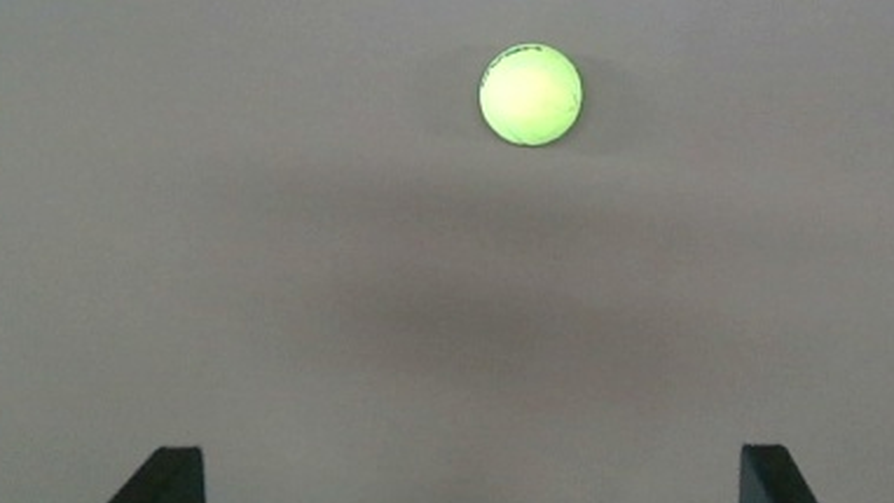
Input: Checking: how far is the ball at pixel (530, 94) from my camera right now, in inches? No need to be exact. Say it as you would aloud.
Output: twenty-three inches
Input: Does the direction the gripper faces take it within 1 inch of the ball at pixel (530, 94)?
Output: no
